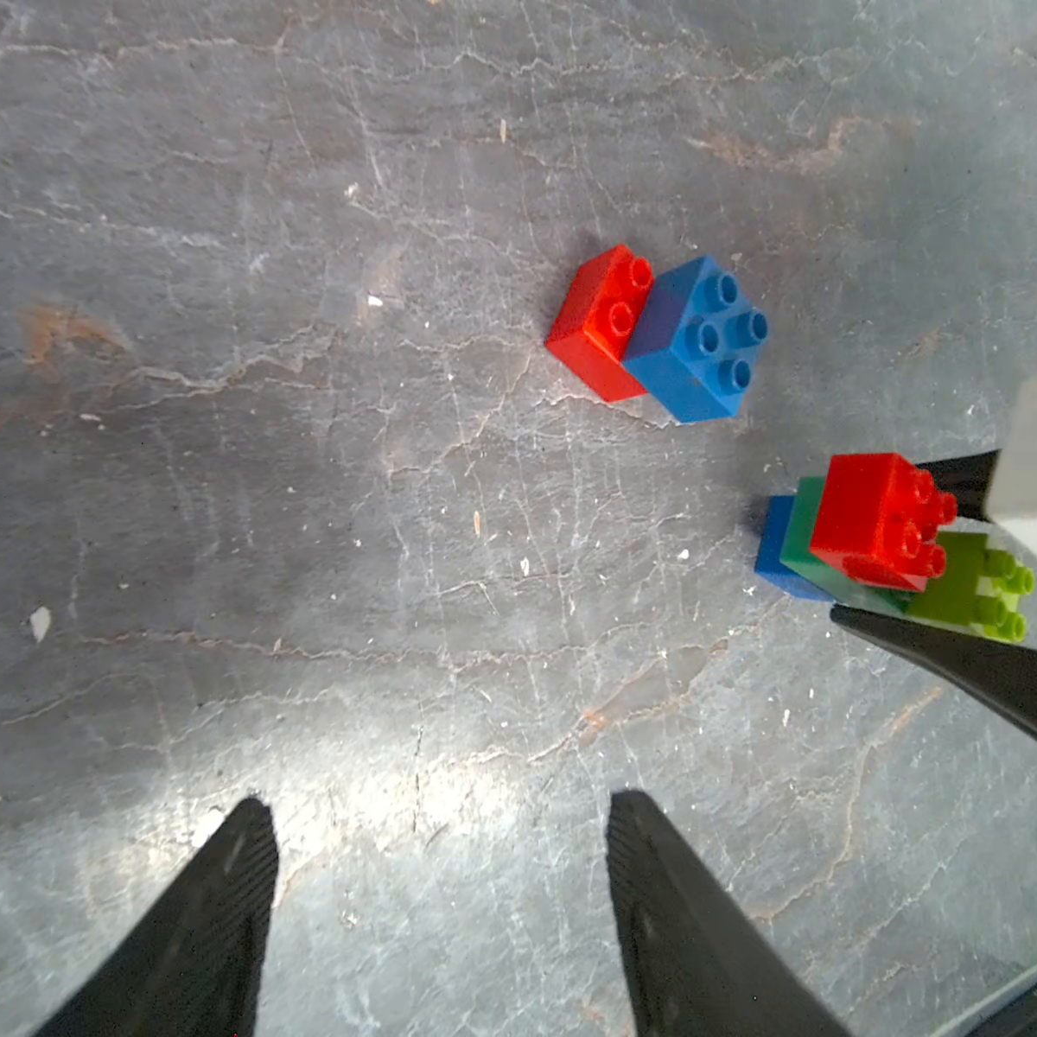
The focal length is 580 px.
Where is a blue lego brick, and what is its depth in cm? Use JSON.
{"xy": [699, 336], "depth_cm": 15.8}
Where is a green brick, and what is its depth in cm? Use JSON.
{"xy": [970, 599], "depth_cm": 18.1}
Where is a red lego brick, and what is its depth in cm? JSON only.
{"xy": [883, 509], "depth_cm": 17.1}
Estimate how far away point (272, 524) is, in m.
0.147
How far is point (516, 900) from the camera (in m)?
0.179
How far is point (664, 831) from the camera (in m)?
0.082
